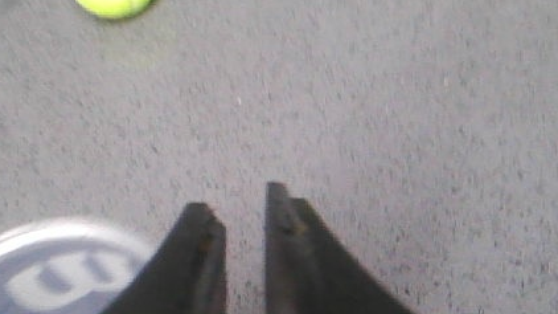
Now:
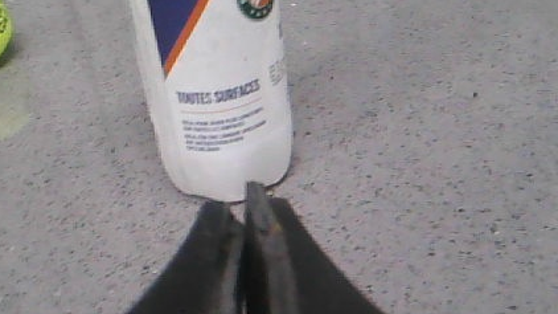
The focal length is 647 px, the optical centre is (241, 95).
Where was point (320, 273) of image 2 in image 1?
on the gripper
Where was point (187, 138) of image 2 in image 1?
out of view
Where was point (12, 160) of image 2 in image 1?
out of view
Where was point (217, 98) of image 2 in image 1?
out of view
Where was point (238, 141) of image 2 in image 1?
out of view
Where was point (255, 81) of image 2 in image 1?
out of view
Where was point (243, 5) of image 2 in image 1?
out of view
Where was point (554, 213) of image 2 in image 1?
out of view
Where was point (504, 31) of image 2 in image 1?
[512, 164]
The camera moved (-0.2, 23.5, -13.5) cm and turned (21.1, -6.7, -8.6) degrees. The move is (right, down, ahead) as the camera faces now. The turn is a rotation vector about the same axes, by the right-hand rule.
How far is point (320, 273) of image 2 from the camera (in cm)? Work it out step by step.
Same point in image 1: it moves with the camera, so can't triangulate
Depth by eye ≈ 9.2 cm
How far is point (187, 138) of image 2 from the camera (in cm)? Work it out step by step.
Same point in image 1: out of view, so can't triangulate
Depth by eye ≈ 31.0 cm
